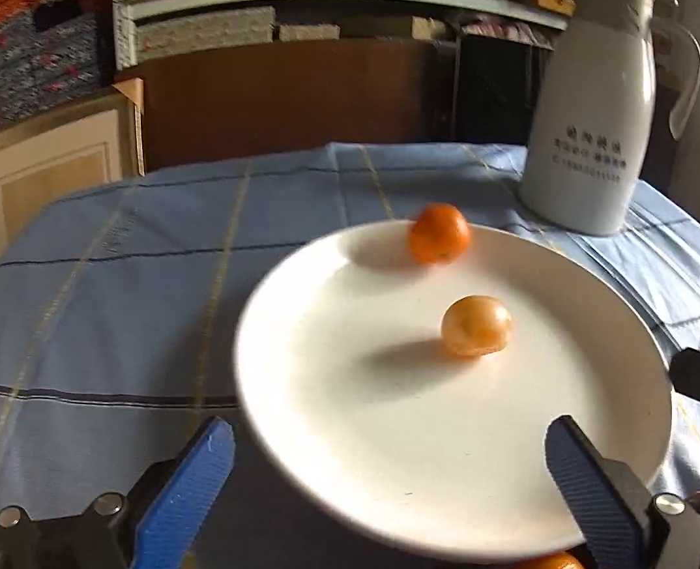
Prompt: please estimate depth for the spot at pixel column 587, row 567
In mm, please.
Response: about 111mm

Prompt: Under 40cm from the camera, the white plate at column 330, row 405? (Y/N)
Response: Y

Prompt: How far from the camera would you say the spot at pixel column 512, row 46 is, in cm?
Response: about 91.8cm

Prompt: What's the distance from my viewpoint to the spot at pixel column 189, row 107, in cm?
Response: about 96.1cm

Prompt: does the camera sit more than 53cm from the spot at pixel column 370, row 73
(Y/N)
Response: Y

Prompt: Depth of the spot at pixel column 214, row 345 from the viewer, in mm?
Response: about 252mm

